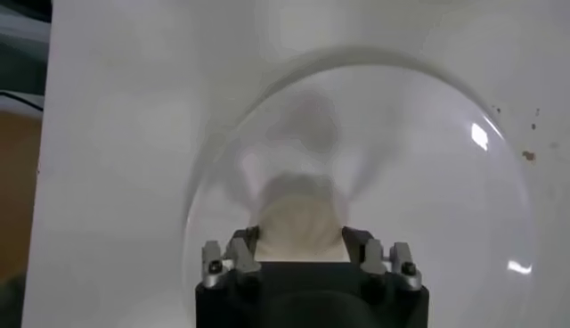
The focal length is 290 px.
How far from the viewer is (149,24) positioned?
0.237m

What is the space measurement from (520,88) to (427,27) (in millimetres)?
118

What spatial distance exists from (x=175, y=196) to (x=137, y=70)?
0.354 ft

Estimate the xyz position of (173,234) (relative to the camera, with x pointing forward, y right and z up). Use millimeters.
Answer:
(249, -98, -59)

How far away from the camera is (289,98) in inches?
9.36

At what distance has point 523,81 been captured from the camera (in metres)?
0.293

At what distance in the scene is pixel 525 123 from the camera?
0.972 ft

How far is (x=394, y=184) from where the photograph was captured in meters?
0.273

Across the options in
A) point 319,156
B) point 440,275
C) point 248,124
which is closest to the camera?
point 248,124

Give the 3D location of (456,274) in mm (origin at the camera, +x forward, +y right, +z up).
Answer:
(288, 167, -108)

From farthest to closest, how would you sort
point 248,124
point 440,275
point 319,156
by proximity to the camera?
point 440,275, point 319,156, point 248,124

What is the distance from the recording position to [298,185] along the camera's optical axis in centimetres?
25.7

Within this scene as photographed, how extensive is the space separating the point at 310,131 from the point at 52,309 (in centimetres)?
25.8

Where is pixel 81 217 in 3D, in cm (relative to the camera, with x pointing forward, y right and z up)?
(23.7, -16.9, -4.2)

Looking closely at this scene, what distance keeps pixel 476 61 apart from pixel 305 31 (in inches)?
6.79

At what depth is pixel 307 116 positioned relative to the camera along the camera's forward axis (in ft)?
0.809

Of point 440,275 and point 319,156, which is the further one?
point 440,275

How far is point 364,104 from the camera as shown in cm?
25.5

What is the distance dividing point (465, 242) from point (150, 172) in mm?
303

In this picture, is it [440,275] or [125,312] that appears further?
[440,275]

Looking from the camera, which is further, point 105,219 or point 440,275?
point 440,275

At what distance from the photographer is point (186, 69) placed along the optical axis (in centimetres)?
24.3

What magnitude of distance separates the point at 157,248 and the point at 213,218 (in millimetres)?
59
